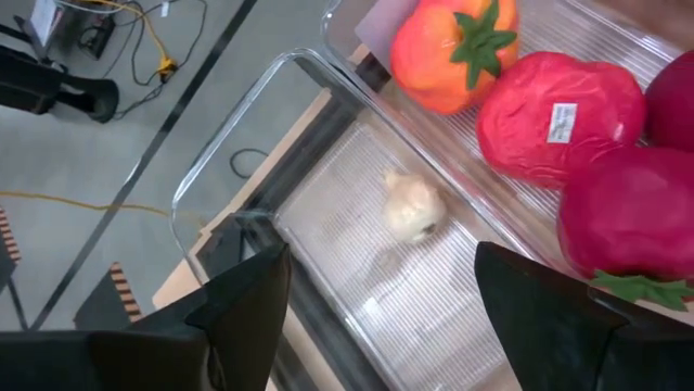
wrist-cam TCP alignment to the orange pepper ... right by 5 centimetres, up by 7 centimetres
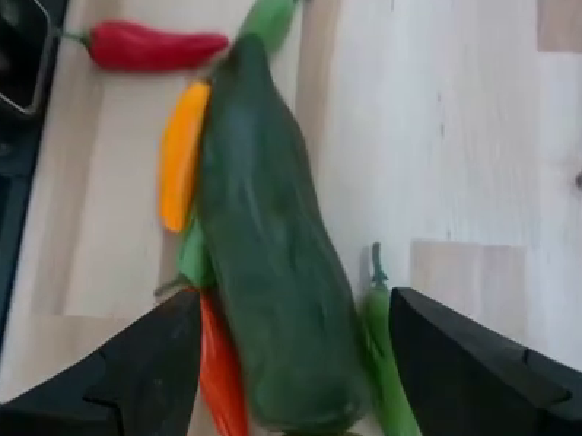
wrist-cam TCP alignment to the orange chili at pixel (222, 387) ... left by 2 centimetres, down by 4 centimetres
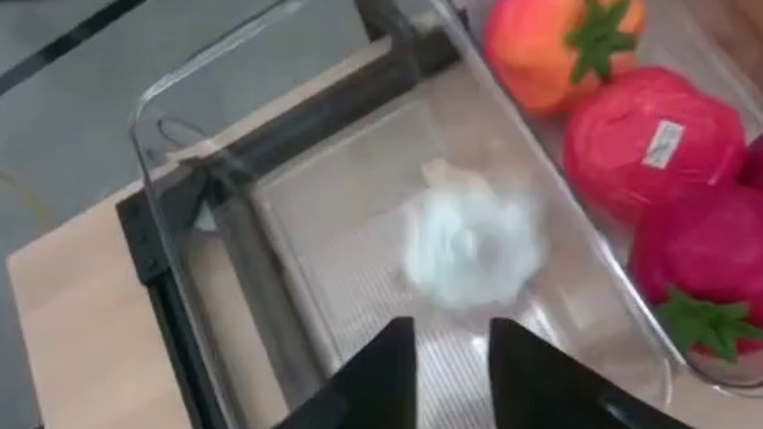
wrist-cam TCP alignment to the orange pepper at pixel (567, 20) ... right by 7 centimetres, up by 7 centimetres
